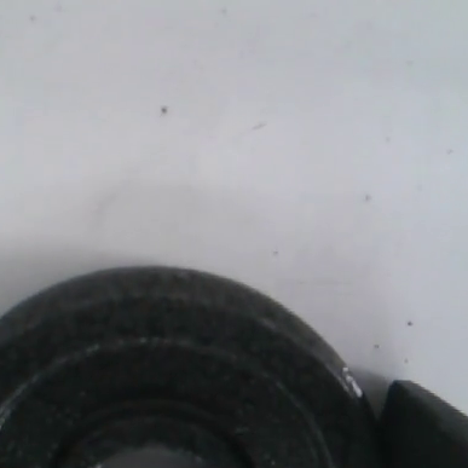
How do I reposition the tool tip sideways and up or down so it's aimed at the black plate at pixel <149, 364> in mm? 1 left; 20 up
